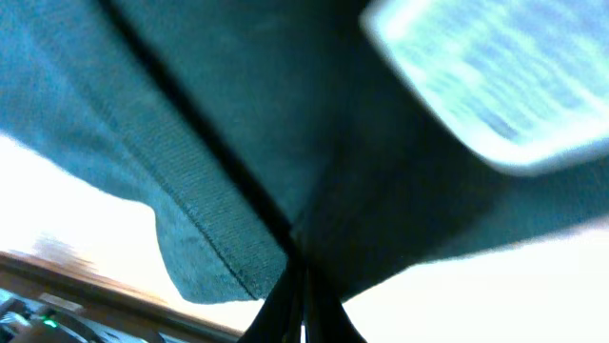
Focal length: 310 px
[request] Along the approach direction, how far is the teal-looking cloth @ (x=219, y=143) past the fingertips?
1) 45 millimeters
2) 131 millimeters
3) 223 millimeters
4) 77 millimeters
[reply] 1)
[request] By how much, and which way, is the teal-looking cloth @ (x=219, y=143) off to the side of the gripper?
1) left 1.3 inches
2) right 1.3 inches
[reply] 1)
